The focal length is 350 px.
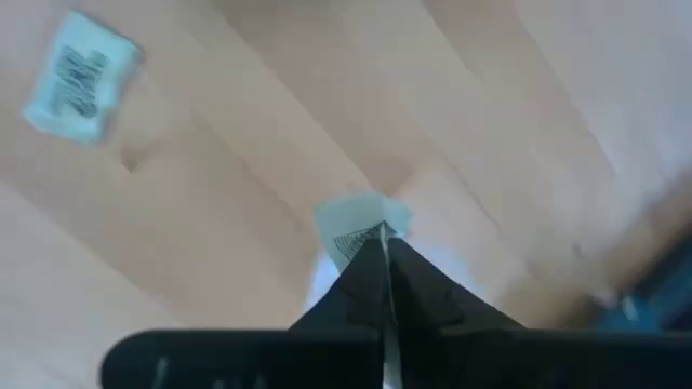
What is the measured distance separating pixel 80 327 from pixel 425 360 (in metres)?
0.224

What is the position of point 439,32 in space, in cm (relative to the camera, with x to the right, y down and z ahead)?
(5.6, -9.4, 20.4)

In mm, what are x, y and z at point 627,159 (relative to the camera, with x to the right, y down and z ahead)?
(201, -24, 245)

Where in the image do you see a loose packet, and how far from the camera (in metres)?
[81,78], 0.175 metres

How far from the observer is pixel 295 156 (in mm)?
203

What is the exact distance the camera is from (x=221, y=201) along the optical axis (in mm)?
201

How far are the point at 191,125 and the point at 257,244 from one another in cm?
7.7

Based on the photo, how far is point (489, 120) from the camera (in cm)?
22.0

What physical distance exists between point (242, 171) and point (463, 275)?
0.525ft

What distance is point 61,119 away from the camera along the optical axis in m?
0.178

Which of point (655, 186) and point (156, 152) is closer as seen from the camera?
point (156, 152)

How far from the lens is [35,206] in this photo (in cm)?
18.4

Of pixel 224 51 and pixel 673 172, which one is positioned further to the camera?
pixel 673 172

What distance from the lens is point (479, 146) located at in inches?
8.74

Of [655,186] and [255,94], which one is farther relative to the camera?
[655,186]

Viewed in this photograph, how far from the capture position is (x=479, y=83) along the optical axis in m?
0.215

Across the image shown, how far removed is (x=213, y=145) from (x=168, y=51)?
0.053 metres

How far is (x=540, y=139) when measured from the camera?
230 mm
